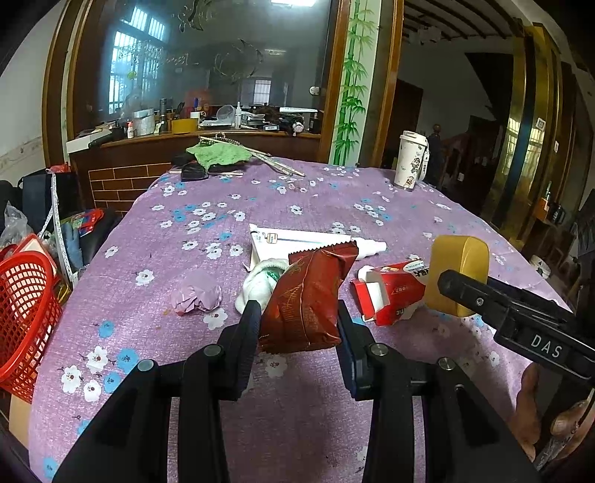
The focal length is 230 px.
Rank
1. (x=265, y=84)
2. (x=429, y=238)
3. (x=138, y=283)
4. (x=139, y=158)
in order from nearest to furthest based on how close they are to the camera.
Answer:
(x=138, y=283) < (x=429, y=238) < (x=139, y=158) < (x=265, y=84)

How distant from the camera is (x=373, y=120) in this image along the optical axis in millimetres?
899

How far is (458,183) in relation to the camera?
2571mm

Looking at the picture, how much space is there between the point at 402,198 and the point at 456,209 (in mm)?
195

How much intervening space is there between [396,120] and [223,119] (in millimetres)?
4309

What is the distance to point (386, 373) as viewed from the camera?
0.06m

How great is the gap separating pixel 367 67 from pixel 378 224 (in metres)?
0.91

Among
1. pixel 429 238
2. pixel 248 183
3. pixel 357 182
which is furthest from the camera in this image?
pixel 357 182

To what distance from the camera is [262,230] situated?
0.25 meters

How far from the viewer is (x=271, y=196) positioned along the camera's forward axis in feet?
1.45

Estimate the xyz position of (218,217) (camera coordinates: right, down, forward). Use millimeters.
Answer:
(-126, -48, 352)

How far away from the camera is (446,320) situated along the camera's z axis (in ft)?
0.71

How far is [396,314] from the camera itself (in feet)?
0.68

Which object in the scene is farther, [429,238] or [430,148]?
[430,148]

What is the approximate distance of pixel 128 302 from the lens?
0.18 m

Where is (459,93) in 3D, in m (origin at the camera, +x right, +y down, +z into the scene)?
(3.687, -3.465, 3.257)

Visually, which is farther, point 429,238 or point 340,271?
point 429,238

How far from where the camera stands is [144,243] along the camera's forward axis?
26.7 cm

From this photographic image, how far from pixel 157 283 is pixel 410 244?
382 mm

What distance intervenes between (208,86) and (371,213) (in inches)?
34.38

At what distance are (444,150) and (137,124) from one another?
3.29m

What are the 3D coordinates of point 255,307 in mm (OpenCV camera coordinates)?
(-20, 30, 109)

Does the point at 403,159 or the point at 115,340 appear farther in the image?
the point at 403,159
